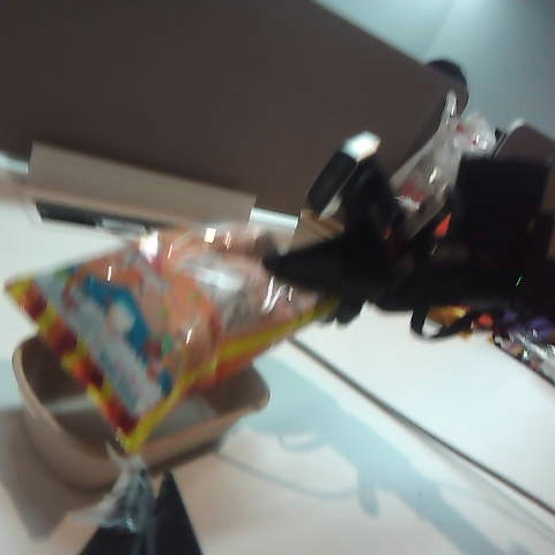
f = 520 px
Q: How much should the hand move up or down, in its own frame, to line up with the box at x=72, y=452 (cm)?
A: Down 14.5 centimetres.
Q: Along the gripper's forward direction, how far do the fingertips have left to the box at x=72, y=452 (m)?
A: 0.142 metres.
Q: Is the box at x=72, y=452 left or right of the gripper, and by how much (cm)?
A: Left 6.4 centimetres.
